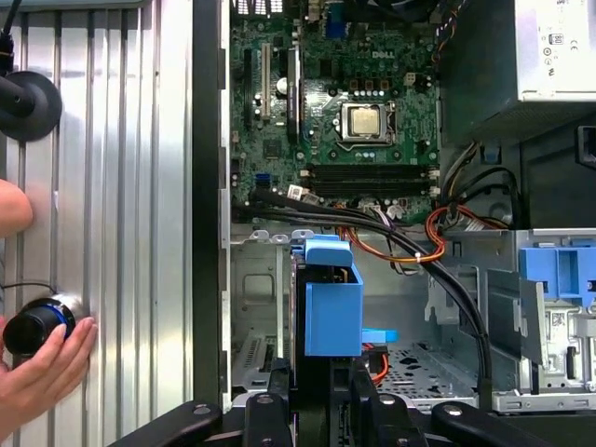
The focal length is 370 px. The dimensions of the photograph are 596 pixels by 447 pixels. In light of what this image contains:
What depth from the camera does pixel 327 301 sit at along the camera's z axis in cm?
12.4

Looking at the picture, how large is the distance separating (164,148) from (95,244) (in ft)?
0.463

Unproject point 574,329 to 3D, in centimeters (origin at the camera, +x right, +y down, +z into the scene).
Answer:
(21.8, 8.0, 28.8)

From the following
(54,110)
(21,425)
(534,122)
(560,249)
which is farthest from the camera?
(54,110)

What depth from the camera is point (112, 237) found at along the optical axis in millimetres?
438

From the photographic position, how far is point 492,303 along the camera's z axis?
1.062ft

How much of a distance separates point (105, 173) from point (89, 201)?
0.038 m

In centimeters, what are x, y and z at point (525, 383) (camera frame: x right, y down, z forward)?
(18.1, 12.3, 29.0)

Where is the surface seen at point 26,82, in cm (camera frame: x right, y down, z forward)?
(-32.2, -17.3, 43.2)

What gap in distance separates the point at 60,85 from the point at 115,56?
2.94 inches

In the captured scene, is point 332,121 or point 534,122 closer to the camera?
point 534,122

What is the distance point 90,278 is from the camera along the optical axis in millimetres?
436

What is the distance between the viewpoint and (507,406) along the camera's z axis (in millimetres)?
281

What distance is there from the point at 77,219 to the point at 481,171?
0.491 m

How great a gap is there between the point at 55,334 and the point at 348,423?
0.388 metres

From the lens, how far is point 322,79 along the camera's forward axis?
435 millimetres

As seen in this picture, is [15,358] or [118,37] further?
[118,37]

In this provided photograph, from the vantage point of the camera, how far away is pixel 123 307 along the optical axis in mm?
437

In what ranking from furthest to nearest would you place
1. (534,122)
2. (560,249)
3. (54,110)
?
1. (54,110)
2. (534,122)
3. (560,249)

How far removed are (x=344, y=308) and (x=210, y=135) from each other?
0.194 meters

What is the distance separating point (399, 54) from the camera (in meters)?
0.438

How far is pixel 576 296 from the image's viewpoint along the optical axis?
279 mm

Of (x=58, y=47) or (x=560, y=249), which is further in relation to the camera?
(x=58, y=47)
